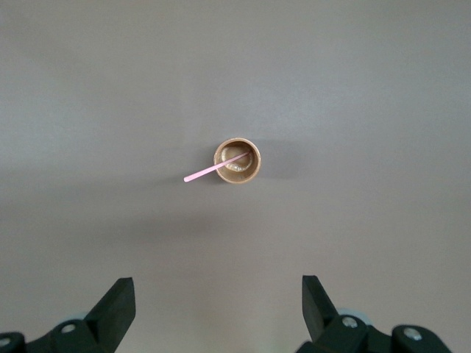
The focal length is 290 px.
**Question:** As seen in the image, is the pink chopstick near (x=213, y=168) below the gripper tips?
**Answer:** Nope

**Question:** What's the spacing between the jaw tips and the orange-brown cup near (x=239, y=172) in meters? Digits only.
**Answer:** 0.414

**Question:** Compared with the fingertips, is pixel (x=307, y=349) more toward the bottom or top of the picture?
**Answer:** Bottom

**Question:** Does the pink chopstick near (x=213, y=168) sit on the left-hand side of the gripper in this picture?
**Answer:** Yep

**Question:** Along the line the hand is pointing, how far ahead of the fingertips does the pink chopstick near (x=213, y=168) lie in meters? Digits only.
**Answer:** 0.331

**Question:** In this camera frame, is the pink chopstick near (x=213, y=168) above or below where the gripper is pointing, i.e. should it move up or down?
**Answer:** up

